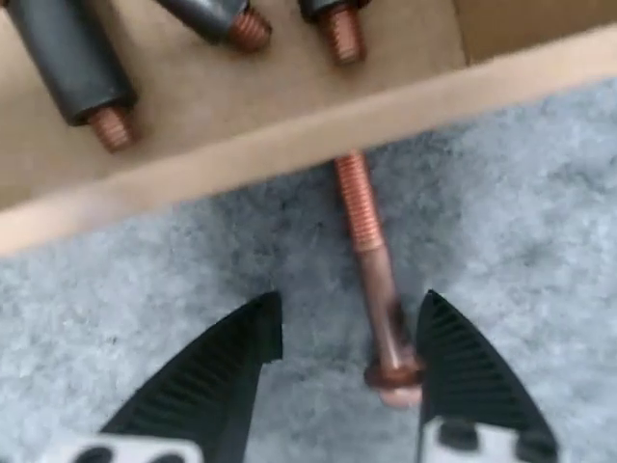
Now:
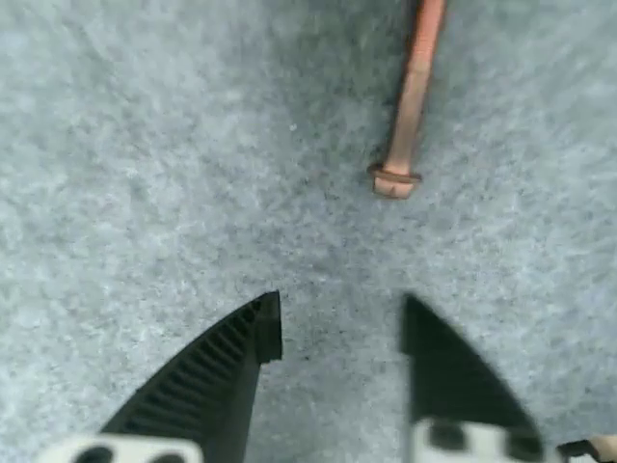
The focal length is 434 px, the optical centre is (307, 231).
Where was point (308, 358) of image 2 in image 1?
out of view
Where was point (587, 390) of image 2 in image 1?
out of view
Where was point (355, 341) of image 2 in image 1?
out of view
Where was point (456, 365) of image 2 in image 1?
on the gripper
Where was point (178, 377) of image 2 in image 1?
on the gripper
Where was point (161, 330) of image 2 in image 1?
out of view
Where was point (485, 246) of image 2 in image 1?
out of view
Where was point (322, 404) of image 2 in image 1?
out of view
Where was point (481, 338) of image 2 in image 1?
out of view
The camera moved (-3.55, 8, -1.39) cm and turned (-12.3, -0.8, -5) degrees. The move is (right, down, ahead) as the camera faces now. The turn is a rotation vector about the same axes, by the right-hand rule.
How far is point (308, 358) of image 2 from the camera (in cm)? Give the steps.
Same point in image 1: out of view, so can't triangulate
Depth by eye ≈ 20.6 cm
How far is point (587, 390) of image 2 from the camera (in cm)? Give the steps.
Same point in image 1: out of view, so can't triangulate
Depth by eye ≈ 21.7 cm
